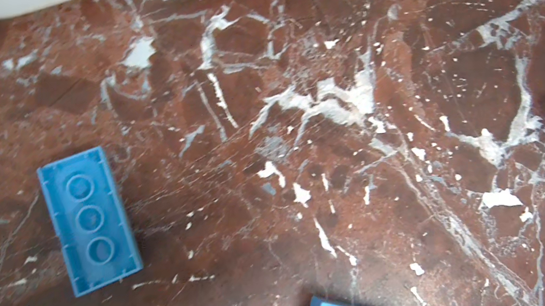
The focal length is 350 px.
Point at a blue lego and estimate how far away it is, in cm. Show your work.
Pixel: (88, 216)
Edge pixels: (69, 157), (110, 282)
Apparent span = √((110 - 69)² + (282 - 157)²) = 132 px
Real span ≈ 6.4 cm
Distance = focal length · real span / apparent span = 350 · 6.4 / 132 = 17.0 cm
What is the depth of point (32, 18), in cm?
20.1
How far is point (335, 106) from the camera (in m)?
0.220
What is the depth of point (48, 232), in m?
0.184
